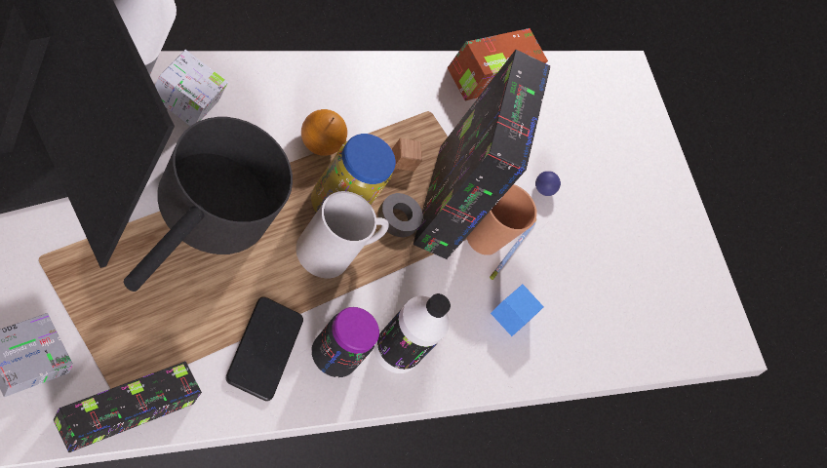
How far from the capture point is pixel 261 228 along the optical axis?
2.035 metres

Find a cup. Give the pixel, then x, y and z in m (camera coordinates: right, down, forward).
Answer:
[504,221], at (0.139, -0.019, 2.252)

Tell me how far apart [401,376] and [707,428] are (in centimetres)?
156.9

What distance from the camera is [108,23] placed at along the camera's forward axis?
1643 millimetres

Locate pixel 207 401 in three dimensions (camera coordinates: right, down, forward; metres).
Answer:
(-0.272, 0.220, 1.951)

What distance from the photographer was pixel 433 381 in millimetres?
2103

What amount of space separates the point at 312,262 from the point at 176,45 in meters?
1.442

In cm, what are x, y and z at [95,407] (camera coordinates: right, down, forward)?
(-39.6, 21.5, 184.1)

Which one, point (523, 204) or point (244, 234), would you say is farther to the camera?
point (523, 204)

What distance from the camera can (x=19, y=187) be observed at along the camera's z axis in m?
1.981

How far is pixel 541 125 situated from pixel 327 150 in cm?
41.8

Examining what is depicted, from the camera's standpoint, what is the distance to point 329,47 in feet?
11.698

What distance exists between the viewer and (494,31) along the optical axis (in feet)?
12.492

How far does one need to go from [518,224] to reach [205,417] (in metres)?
0.577

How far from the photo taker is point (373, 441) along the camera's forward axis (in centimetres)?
310.1

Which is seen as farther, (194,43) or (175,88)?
(194,43)

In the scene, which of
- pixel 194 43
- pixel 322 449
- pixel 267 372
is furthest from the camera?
pixel 194 43

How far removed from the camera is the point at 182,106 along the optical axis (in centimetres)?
212.5
